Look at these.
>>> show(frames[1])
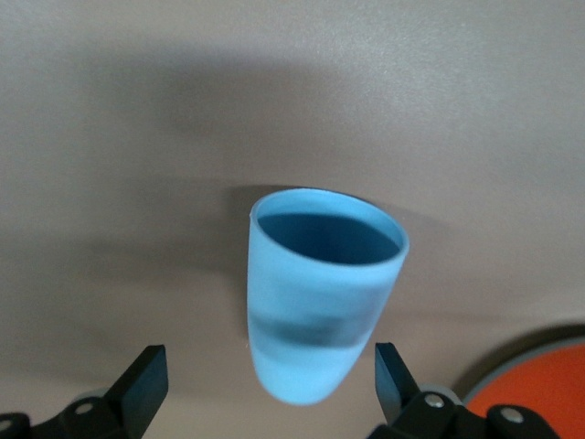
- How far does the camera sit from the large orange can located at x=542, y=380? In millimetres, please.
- 223 millimetres
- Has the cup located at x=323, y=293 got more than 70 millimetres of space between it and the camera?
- Yes
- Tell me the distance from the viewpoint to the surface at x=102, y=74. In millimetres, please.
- 183 millimetres
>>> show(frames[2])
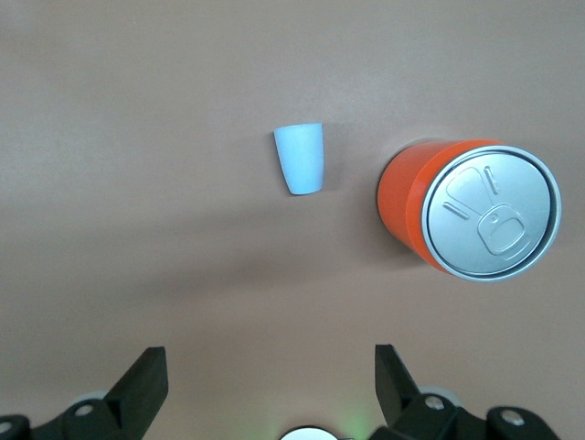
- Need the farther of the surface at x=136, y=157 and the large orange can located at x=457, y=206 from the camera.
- The surface at x=136, y=157
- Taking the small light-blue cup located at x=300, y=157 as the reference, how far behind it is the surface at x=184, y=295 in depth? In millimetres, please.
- 116 millimetres
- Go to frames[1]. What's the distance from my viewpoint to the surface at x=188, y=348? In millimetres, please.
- 249 millimetres
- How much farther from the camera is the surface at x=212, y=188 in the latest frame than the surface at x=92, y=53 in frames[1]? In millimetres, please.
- 442 millimetres
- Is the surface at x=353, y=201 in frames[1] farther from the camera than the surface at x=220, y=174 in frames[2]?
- No
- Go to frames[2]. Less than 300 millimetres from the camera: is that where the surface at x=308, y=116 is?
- No
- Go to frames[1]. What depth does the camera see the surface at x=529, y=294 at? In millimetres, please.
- 222 millimetres
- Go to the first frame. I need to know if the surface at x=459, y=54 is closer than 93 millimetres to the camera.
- No
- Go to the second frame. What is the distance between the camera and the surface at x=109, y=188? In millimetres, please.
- 623 millimetres
